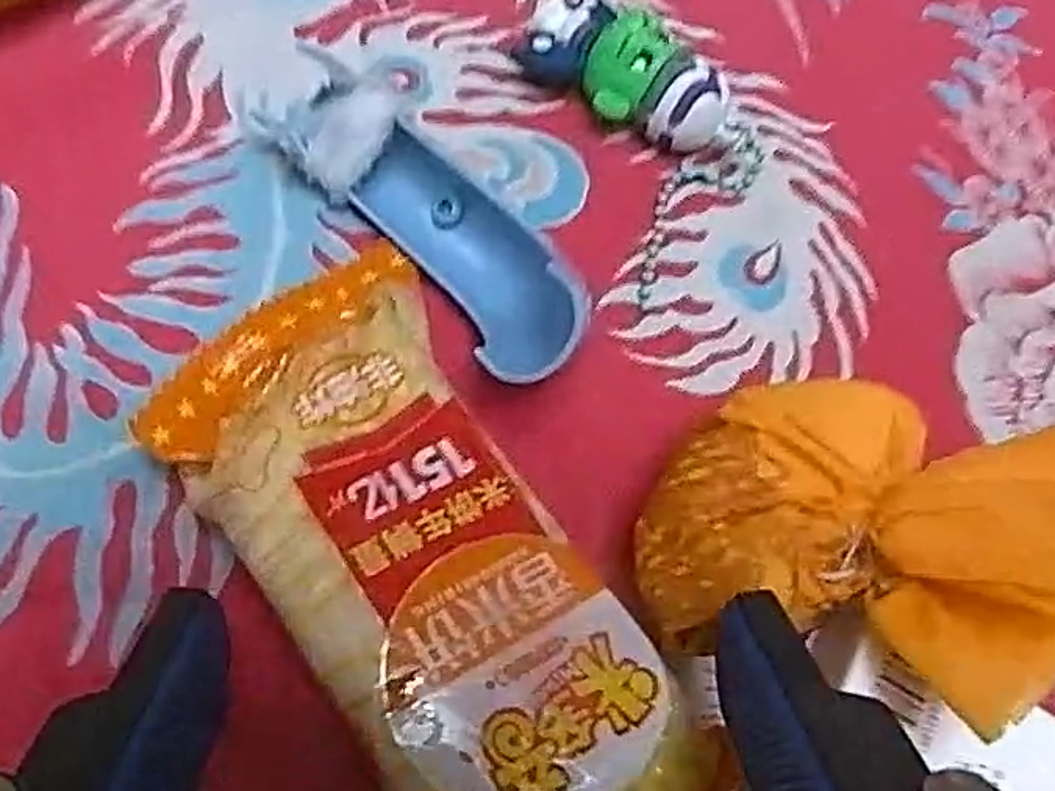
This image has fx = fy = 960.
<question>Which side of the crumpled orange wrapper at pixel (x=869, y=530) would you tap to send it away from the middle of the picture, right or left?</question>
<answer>Left.</answer>
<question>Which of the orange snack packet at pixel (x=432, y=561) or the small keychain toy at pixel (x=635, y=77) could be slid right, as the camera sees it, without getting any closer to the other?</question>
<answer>The small keychain toy.</answer>
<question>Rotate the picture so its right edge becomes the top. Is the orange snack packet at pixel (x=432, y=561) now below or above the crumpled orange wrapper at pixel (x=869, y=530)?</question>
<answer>Below.</answer>
